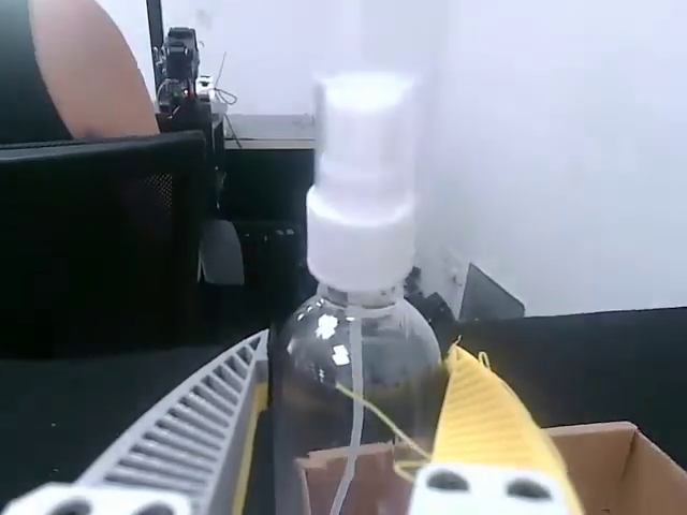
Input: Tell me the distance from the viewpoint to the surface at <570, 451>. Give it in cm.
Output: About 20.6 cm.
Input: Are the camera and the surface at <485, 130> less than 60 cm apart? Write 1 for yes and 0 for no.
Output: 0
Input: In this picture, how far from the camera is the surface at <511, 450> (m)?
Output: About 0.085 m.
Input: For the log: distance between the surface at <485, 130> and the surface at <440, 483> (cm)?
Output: About 110.5 cm.
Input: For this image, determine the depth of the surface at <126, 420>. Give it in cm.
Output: About 30.3 cm.
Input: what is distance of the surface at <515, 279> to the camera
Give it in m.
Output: About 1.039 m.
